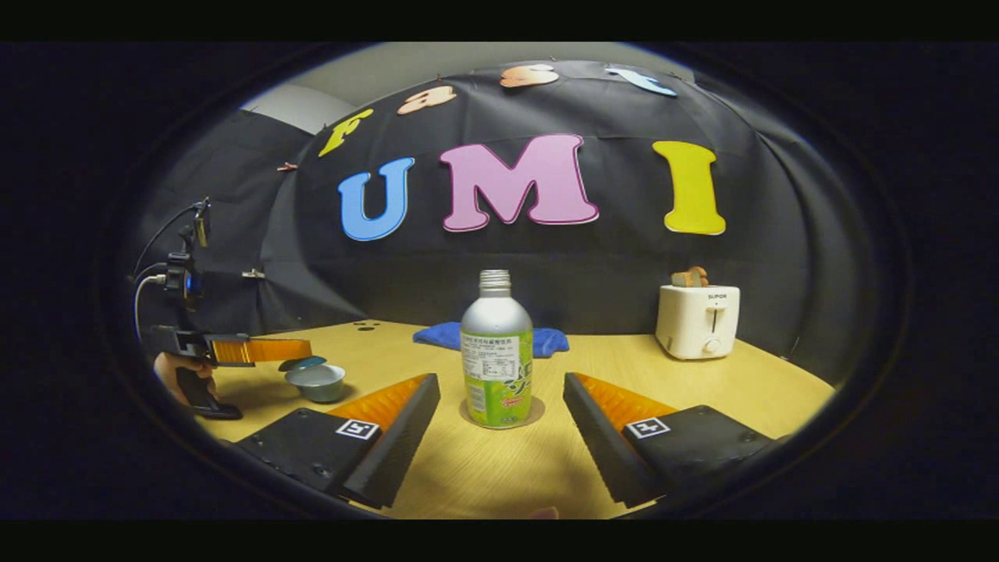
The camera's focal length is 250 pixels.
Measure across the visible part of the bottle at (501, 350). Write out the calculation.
Actual size ≈ 7.2 cm
Endpoints: (460, 350), (533, 350)
Size in pixels = 533 - 460 = 73 px
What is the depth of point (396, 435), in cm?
7.9
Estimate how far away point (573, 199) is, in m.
0.533
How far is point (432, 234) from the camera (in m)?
0.639
